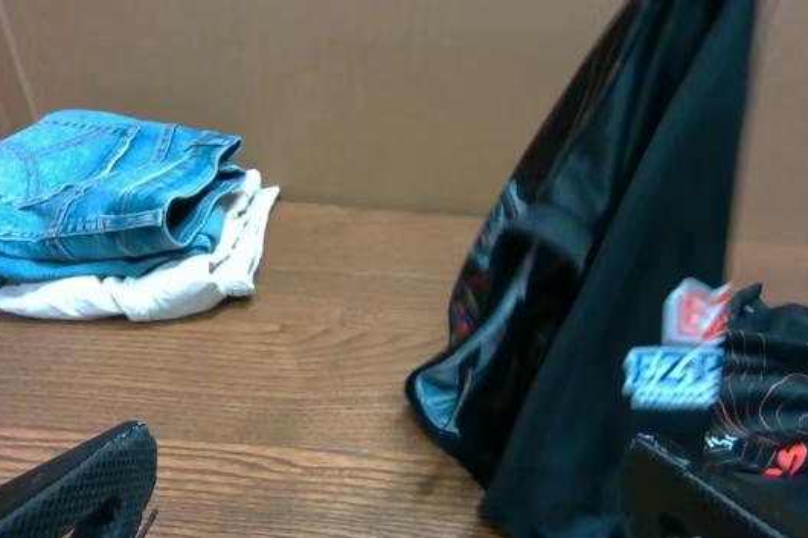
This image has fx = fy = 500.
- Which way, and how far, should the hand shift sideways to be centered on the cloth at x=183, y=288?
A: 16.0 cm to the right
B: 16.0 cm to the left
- B
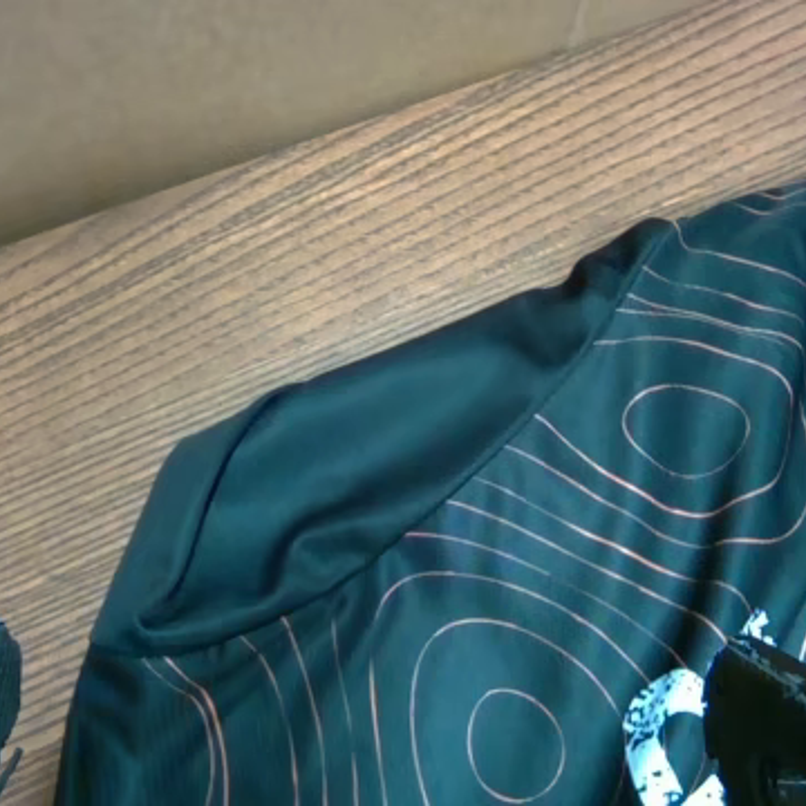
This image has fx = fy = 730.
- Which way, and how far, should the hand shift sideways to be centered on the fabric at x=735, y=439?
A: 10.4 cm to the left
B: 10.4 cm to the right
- B
